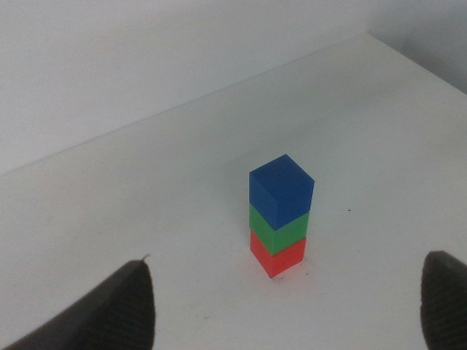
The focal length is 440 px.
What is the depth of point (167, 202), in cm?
62.5
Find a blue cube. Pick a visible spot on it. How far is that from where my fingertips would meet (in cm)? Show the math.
Where the fingertips would meet: at (292, 283), depth ≈ 11.9 cm
Blue cube: at (280, 183), depth ≈ 44.9 cm
Ahead = object depth − fingertip depth = 44.9 − 11.9 = 33.0 cm
Right of the fingertips ≈ -0.1 cm
Down from the fingertips ≈ -2.3 cm
Distance = √(ahead² + right² + down²) = √(33.0² + (-0.1)² + (-2.3)²) = 33.1 cm
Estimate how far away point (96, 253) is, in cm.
56.9
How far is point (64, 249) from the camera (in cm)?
57.3
